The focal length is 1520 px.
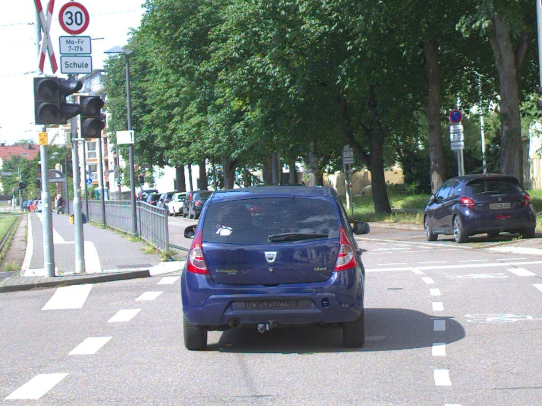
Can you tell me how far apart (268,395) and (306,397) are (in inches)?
11.8

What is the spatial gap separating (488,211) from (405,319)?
51.7 ft

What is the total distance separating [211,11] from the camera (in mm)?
52004

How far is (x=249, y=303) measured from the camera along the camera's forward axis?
1358 cm

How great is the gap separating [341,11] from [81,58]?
19.2 metres

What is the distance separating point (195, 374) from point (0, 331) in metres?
4.53

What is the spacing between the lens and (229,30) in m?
51.4

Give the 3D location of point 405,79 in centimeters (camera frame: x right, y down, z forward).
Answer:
(429, -392, 4850)

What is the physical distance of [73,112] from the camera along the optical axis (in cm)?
2369

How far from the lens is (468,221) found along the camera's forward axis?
107 feet

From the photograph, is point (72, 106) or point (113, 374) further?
point (72, 106)

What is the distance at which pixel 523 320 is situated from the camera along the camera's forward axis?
16.3 m

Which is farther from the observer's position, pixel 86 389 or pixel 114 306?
pixel 114 306

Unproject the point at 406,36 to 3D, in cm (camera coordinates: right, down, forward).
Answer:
(414, -507, 4646)

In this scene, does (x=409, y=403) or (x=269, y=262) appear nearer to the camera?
(x=409, y=403)

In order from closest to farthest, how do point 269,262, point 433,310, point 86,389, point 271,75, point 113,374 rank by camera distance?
point 86,389 < point 113,374 < point 269,262 < point 433,310 < point 271,75

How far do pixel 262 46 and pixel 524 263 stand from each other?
24104 millimetres

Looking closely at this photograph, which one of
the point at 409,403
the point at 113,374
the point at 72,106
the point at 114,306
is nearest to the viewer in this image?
the point at 409,403

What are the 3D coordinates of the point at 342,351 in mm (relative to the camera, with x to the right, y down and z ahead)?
(663, 1361, 13985)

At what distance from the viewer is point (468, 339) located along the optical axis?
14834mm

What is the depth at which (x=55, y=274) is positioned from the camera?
1043 inches

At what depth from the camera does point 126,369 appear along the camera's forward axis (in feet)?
42.7

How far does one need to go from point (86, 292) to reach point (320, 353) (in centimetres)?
842
